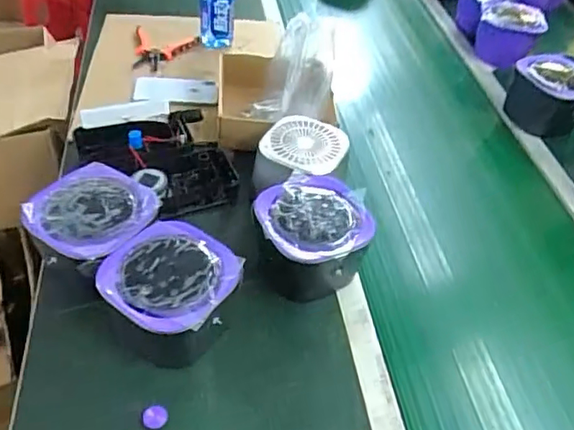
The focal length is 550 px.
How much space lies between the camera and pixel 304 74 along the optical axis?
91.5 centimetres

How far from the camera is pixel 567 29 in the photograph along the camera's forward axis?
5.002ft

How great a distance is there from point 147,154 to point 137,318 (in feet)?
1.11

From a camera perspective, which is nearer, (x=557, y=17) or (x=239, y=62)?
(x=239, y=62)

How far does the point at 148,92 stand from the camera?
1071 millimetres

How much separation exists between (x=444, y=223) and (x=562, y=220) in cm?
21.2

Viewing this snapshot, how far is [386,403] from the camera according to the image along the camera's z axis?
65.7 centimetres

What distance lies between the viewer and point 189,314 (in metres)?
0.60

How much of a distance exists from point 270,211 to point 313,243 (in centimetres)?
7.4

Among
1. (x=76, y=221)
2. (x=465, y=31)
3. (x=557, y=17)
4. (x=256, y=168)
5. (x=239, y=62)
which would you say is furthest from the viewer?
(x=557, y=17)

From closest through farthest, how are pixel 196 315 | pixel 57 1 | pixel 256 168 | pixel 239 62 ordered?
pixel 196 315 < pixel 256 168 < pixel 239 62 < pixel 57 1

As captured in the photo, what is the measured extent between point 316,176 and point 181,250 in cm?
23.0

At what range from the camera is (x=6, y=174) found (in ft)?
3.27

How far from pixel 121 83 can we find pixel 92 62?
0.222 feet

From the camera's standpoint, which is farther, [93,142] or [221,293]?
[93,142]

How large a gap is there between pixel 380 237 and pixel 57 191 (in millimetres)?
595

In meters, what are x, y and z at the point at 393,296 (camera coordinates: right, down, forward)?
(0.209, 0.160, 1.069)

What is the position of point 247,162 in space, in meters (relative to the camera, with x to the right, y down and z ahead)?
(-0.063, -0.083, 0.873)

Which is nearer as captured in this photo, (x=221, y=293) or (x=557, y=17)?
(x=221, y=293)

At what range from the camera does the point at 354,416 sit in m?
0.65

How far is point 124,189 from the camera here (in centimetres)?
71.8

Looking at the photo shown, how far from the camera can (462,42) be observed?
4.370 feet

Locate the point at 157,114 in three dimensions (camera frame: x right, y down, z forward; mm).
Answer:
(-212, -165, 899)
